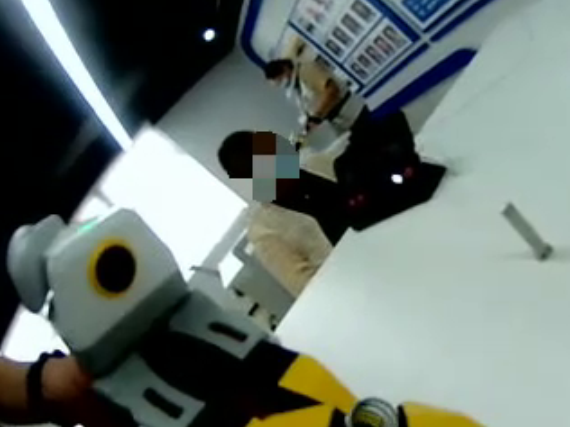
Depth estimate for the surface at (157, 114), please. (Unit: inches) 177.2in
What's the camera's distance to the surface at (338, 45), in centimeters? 336.1cm
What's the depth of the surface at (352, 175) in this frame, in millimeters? 683mm
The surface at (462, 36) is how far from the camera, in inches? 90.6in
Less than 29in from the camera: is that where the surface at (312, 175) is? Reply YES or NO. NO
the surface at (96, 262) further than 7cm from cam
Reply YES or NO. YES
